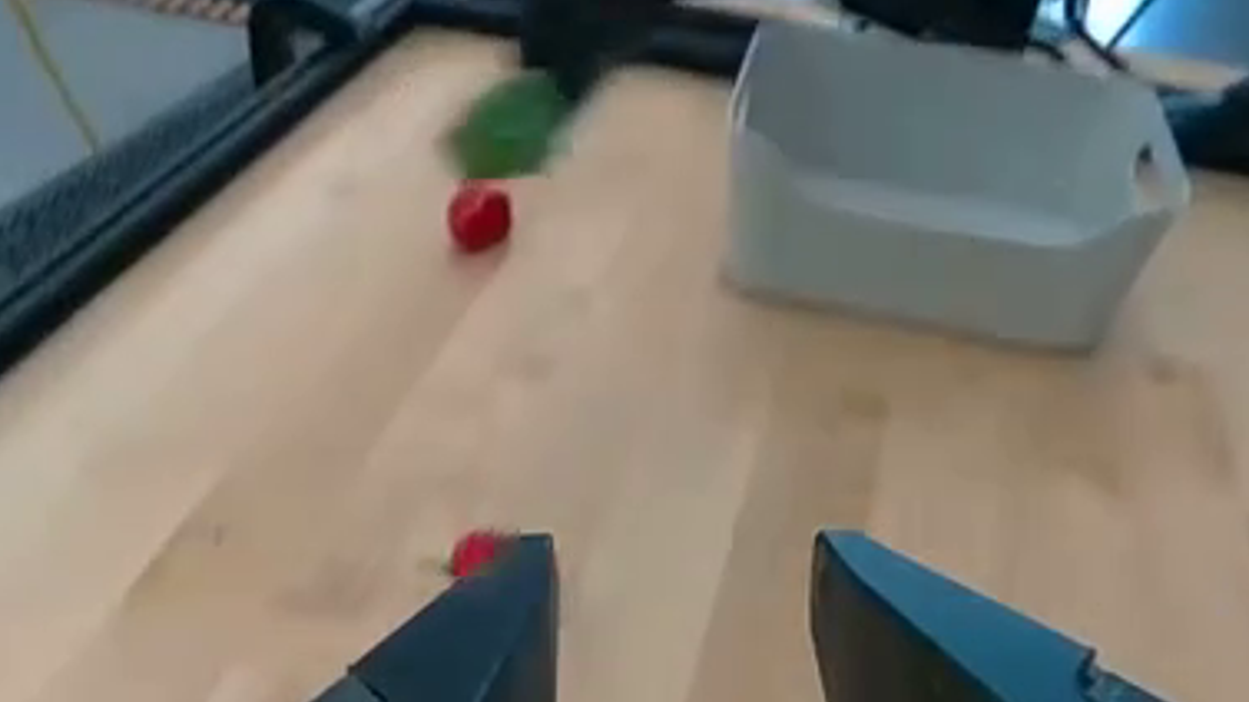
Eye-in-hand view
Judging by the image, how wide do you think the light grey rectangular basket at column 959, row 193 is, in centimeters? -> 18.0 cm
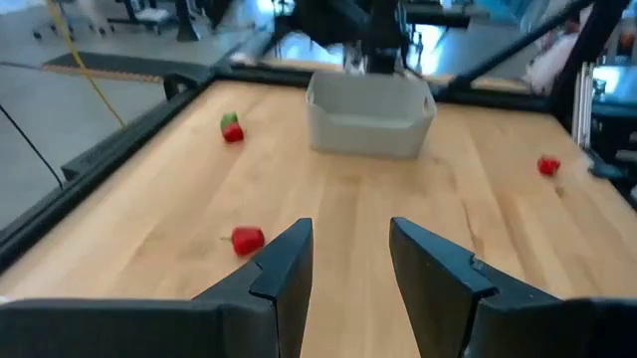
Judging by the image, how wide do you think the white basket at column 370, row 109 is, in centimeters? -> 18.1 cm
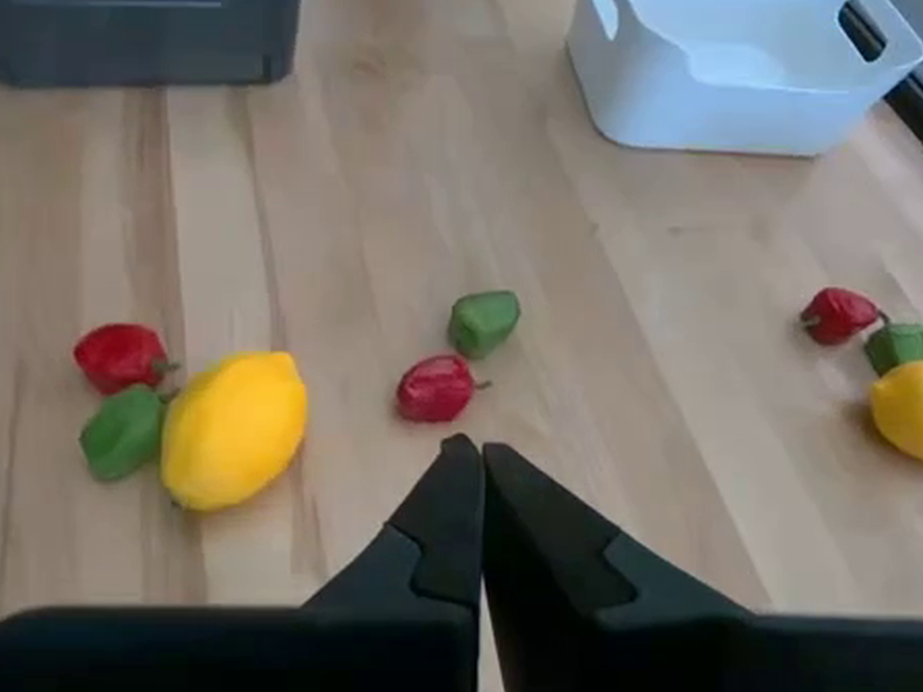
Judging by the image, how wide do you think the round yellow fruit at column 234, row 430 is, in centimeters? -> 5.3 cm
